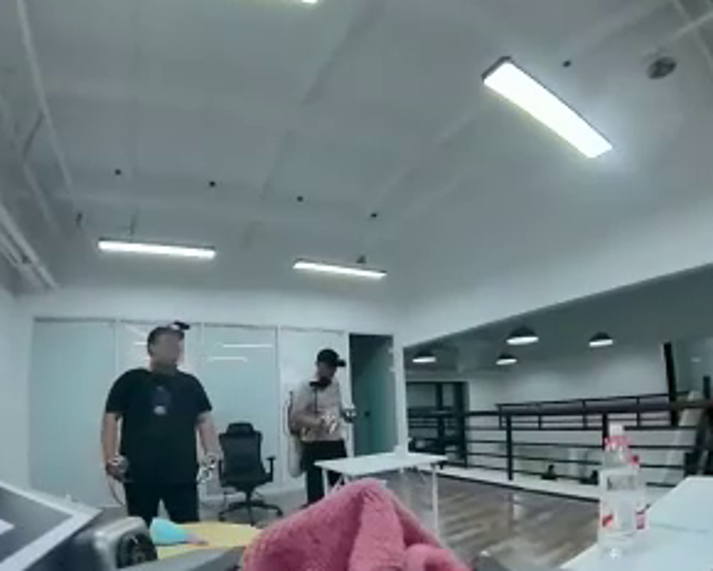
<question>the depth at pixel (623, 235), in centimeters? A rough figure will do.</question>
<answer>311 cm</answer>
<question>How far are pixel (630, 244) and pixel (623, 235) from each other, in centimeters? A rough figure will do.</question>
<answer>12 cm</answer>
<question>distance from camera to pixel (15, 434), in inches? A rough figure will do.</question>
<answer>120 in</answer>
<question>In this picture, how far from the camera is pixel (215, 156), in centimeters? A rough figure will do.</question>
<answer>361 cm</answer>
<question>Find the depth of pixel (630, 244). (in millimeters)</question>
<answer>3043 mm</answer>
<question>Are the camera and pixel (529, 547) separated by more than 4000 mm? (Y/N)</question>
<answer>N</answer>
